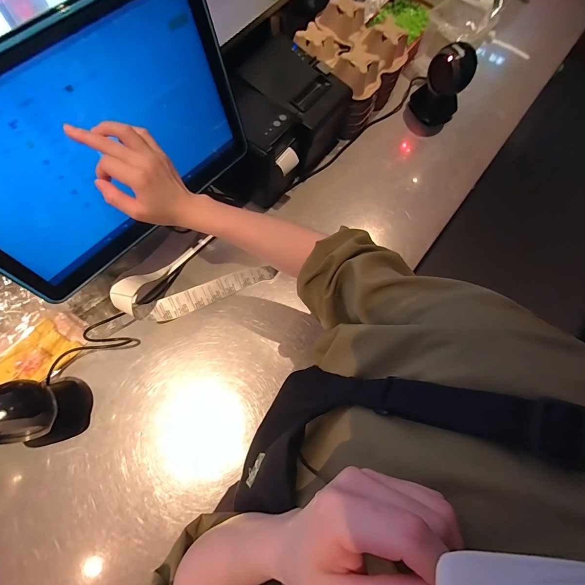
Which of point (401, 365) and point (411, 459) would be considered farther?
point (401, 365)

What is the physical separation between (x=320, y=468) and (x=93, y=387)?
0.448 meters

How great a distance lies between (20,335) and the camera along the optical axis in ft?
1.491

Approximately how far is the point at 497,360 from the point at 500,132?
765mm

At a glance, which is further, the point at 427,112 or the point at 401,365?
the point at 427,112

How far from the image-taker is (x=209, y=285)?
21.75 inches

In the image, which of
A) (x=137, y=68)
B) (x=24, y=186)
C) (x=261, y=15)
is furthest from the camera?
(x=261, y=15)

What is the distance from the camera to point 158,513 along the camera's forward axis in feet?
1.431

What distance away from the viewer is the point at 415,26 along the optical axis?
31.14 inches

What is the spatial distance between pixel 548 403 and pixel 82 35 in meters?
0.502

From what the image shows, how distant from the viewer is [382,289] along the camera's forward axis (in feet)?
0.941

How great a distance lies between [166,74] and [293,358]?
0.453m

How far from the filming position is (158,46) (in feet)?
1.229

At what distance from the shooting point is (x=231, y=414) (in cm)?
51.1

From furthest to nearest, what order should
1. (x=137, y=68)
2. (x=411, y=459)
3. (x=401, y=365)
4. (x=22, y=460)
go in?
(x=22, y=460)
(x=137, y=68)
(x=401, y=365)
(x=411, y=459)

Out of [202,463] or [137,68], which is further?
[202,463]

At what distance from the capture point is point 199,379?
0.532 m

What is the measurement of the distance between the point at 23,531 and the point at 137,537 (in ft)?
0.565

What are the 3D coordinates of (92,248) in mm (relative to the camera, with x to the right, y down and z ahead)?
(-279, -58, 410)

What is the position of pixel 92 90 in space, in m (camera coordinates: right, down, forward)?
(-0.228, -0.226, 0.348)

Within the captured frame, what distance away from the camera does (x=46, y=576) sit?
0.396m

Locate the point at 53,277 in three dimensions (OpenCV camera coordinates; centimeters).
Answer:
(-31.7, -1.8, 38.6)

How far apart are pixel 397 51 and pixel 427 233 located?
377mm
